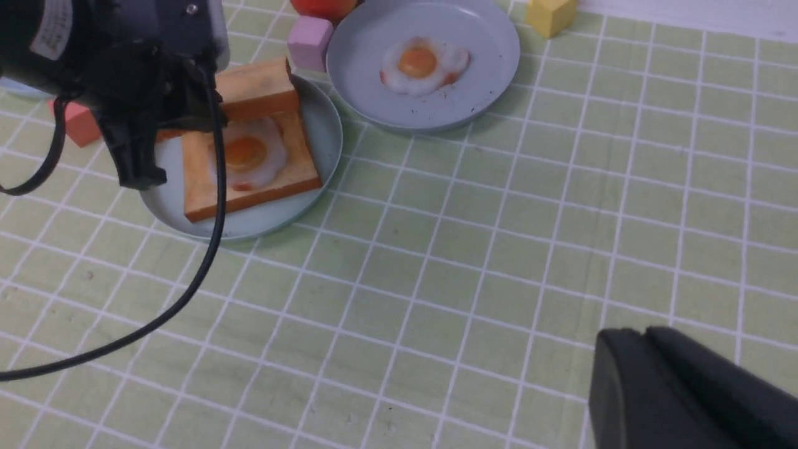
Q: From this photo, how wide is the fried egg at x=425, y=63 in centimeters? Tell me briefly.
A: roughly 7.9 cm
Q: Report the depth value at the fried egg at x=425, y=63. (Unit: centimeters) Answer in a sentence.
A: I'd say 55.3 cm.
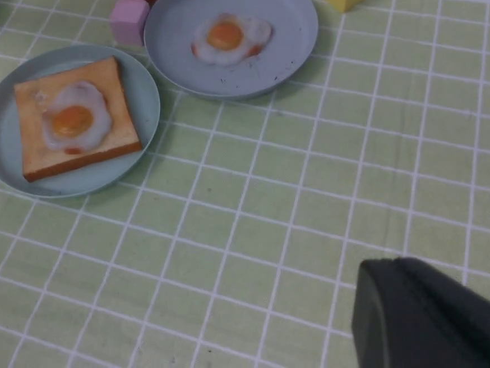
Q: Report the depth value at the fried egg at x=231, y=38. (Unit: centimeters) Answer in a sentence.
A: I'd say 55.2 cm.
